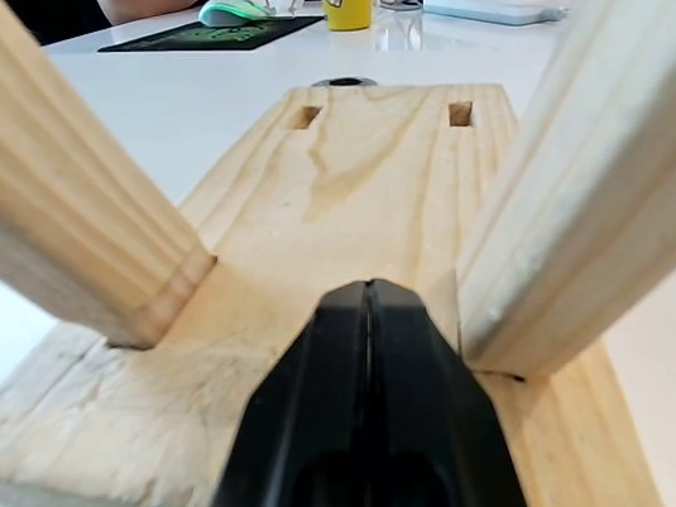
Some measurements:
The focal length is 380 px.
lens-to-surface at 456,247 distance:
12 cm
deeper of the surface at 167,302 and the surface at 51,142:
the surface at 167,302
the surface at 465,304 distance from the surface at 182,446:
7 cm
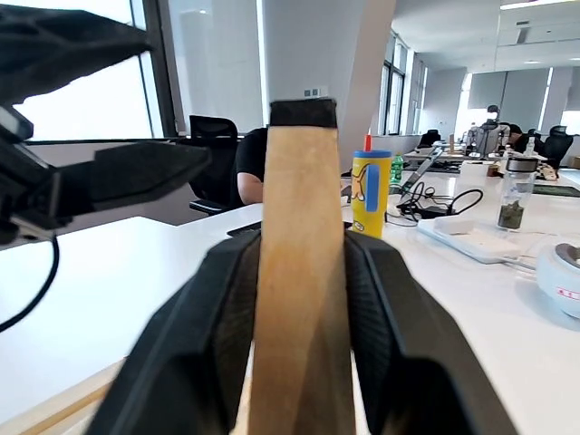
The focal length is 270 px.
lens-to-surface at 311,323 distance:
8 cm
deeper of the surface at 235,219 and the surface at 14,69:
the surface at 235,219
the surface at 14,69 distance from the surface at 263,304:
13 cm
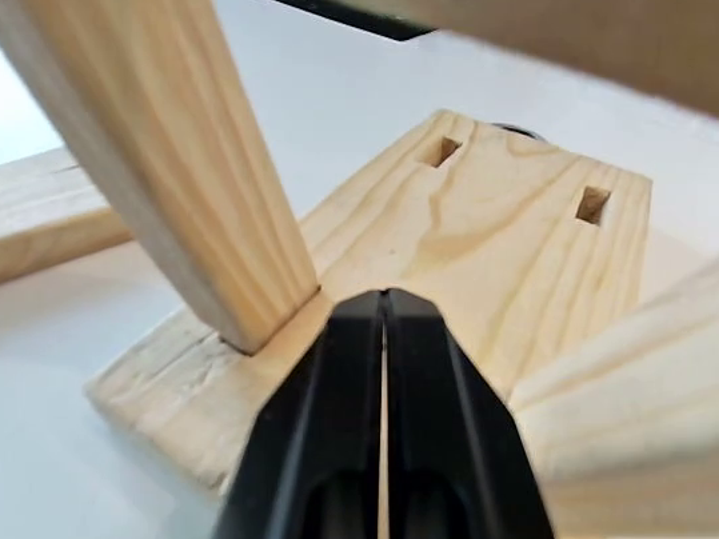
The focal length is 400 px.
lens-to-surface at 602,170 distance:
23 cm
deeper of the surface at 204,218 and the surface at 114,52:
the surface at 204,218
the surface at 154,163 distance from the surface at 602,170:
23 cm
